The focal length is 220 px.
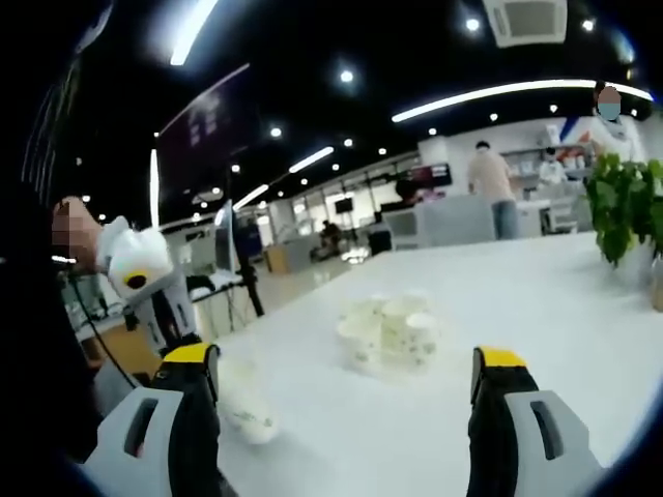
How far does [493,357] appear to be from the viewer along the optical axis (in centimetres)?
7.7

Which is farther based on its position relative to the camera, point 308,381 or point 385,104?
point 385,104

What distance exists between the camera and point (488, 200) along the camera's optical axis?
93.4cm

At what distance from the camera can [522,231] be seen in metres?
1.99

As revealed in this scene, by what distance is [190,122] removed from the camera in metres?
0.57

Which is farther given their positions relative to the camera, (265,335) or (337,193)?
(337,193)

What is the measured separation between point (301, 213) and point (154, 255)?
5.51 m

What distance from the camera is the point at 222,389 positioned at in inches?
12.39

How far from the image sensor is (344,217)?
216.26 inches

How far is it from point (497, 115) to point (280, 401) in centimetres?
558.8

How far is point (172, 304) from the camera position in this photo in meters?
0.18

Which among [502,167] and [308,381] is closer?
[308,381]

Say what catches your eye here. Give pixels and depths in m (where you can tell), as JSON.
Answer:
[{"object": "bench", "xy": [539, 311]}, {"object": "potted plant", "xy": [622, 212]}, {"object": "single paper cup", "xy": [247, 406], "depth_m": 0.271}]

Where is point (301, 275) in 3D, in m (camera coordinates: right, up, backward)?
(-0.905, -0.529, -4.785)

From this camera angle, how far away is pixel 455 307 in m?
0.46

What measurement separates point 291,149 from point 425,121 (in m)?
2.90

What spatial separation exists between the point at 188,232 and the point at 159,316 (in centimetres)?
623.7

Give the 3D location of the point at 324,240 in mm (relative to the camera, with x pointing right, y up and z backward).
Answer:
(-450, 278, -5424)
